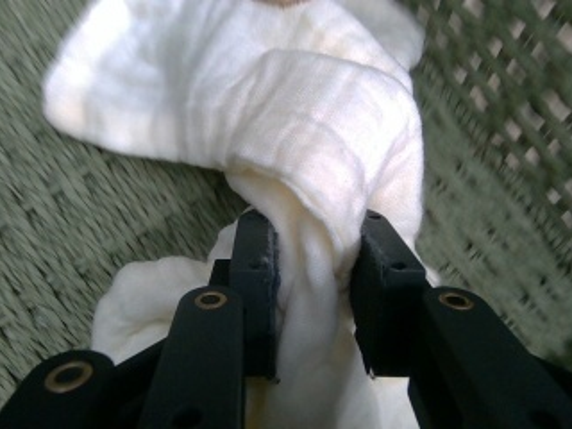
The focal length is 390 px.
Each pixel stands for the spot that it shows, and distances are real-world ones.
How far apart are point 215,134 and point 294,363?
0.065 metres

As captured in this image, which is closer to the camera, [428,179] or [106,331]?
[106,331]

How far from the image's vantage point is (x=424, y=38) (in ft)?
0.459

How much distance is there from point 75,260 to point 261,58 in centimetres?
9.1

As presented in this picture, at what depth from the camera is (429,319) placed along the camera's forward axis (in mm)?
69

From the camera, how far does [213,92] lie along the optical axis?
109 mm

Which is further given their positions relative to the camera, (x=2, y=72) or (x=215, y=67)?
(x=2, y=72)

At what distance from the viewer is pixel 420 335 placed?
7.4 centimetres

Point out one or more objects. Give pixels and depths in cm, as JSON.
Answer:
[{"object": "white cloth", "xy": [299, 115], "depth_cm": 9.7}]

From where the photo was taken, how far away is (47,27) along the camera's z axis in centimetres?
13.8

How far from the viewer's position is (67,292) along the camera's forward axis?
0.422 ft

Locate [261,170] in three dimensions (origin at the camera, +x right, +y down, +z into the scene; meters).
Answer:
(-0.006, -0.011, 0.094)

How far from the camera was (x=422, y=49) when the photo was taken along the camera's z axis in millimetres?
142

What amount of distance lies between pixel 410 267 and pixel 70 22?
0.137 m

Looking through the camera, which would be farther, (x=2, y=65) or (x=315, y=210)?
(x=2, y=65)

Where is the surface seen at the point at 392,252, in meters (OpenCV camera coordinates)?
(0.022, 0.008, 0.083)

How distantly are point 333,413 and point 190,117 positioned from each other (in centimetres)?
8.6

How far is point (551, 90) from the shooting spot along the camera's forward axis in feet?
0.372
